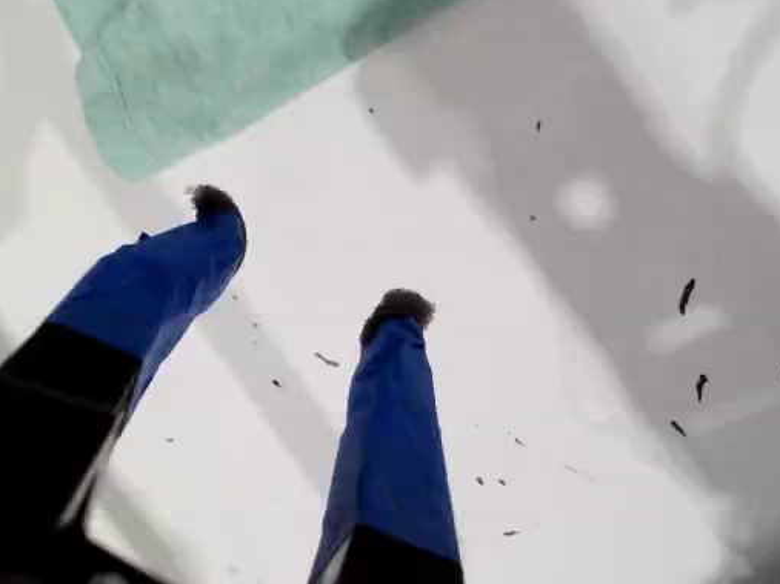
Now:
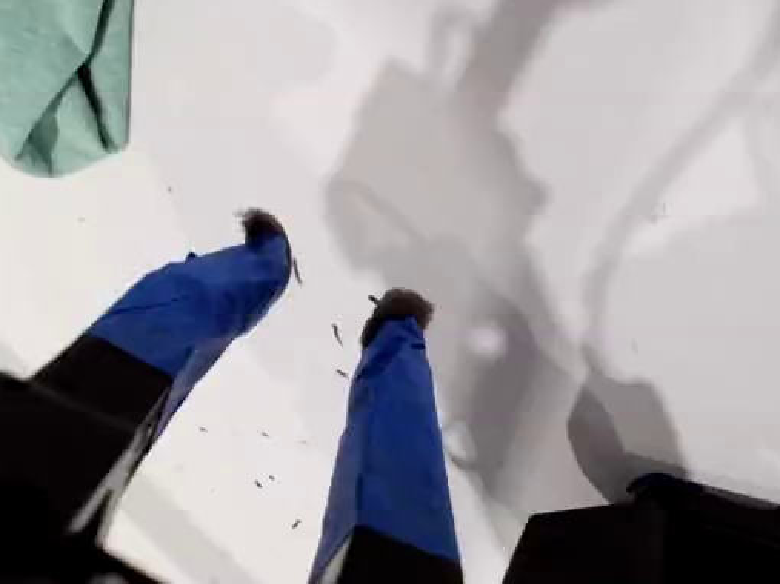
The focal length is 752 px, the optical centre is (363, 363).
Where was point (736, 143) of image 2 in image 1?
out of view
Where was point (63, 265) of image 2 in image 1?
[340, 182]
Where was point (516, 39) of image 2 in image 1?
out of view
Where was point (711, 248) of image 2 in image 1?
out of view
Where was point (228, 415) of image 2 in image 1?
[505, 430]
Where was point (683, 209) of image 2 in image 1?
out of view
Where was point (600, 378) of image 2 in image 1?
out of view
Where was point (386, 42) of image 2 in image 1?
out of view
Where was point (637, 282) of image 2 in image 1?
out of view
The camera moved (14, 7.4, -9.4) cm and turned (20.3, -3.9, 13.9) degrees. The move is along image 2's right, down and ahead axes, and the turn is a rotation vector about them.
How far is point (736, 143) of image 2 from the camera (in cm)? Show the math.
In image 1: out of view, so can't triangulate
Depth by eye ≈ 21.6 cm
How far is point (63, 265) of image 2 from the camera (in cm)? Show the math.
In image 1: (340, 182)
Lens distortion: small
Without the rotation = (340, 182) rotated by (-20.3, 3.9, -13.9) degrees = (381, 454)
Shift in x = 381 - 63 = 318 px
Pixels from centre = 381 - 363 = 18 px
Depth = (focal length * move right - pixels from centre * move ahead) / shift = (752 * 14 - 18 * (-9.4)) / 318 = (10528 - (-169.2)) / 318 = 10697.2 / 318 = 33.6 cm
